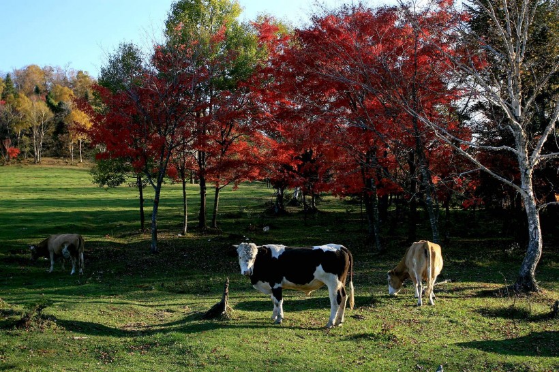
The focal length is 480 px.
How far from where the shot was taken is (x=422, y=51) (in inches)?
803

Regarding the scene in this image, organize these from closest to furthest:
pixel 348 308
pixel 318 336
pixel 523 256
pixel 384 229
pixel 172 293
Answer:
1. pixel 318 336
2. pixel 348 308
3. pixel 172 293
4. pixel 523 256
5. pixel 384 229

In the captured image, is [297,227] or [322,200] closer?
[297,227]

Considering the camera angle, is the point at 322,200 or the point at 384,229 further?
the point at 322,200

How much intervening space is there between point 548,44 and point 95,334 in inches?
846

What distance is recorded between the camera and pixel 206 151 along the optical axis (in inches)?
1177

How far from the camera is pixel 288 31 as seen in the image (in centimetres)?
5712

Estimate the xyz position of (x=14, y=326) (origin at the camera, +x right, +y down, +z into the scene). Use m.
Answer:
(-6.07, 3.23, 11.09)

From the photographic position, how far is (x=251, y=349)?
10.3 metres

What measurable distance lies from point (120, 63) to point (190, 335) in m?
25.4

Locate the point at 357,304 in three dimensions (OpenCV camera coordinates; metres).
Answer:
(2.38, 3.62, 14.72)

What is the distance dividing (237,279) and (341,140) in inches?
306

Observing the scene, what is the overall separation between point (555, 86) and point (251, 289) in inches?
666

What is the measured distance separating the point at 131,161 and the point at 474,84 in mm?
20498

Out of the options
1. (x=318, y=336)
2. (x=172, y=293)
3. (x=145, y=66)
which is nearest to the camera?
(x=318, y=336)

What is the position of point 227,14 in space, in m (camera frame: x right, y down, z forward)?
(-3.90, -12.82, 36.16)

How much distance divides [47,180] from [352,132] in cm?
5590

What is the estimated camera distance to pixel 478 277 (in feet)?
61.9

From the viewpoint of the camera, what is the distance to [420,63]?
20.6 meters

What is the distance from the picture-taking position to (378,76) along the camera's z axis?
20688 mm

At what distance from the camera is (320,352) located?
10.2 meters

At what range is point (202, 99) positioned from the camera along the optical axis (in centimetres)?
2825

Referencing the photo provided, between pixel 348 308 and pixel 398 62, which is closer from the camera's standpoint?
pixel 348 308
